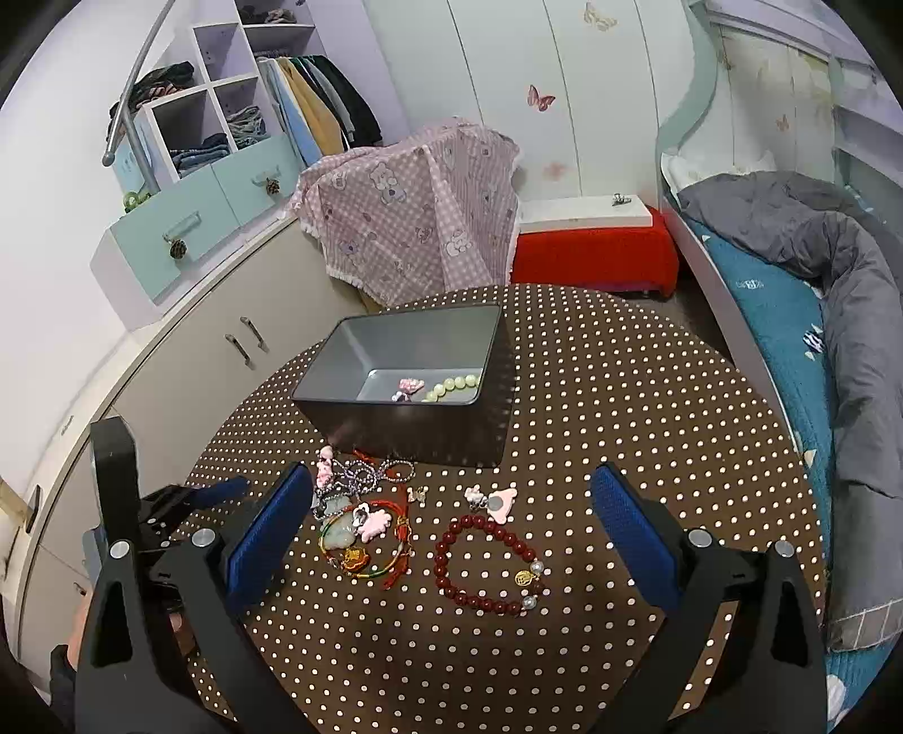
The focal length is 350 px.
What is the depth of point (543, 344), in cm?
29.8
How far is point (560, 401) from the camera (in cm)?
25.1
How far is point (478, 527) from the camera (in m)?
0.20
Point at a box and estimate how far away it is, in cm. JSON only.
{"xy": [346, 390], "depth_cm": 29.6}
